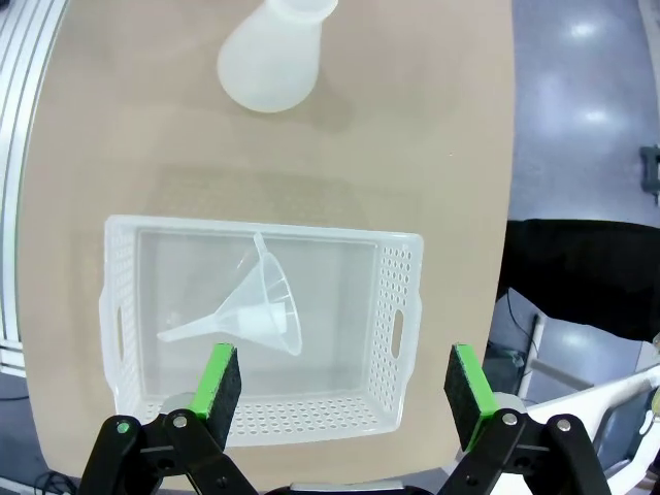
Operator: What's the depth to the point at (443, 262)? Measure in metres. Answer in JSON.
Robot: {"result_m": 0.452}
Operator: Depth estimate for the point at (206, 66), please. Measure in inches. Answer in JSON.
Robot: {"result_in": 13.5}
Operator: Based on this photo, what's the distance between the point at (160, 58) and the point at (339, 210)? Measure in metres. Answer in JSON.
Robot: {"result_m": 0.257}
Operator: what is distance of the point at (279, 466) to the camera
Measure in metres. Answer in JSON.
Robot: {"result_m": 0.413}
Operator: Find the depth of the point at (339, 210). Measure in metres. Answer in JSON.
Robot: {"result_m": 0.404}
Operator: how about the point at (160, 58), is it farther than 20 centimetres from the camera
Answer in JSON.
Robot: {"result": true}
